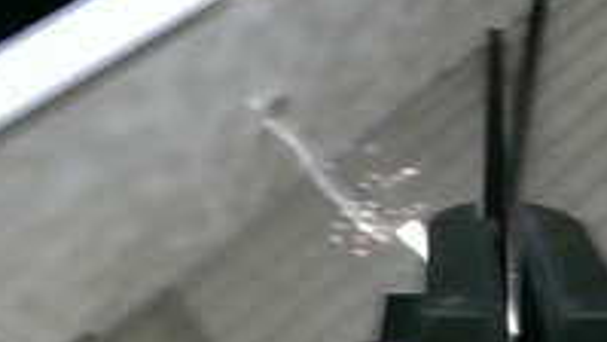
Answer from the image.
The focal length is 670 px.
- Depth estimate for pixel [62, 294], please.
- 192 mm
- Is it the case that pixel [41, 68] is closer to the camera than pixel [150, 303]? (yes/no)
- no
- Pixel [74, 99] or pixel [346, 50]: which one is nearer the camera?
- pixel [74, 99]
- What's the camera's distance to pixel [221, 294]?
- 207 mm
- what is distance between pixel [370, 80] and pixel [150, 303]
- 96 mm
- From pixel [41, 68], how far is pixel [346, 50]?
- 143 mm
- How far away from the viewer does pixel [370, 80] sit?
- 214 mm
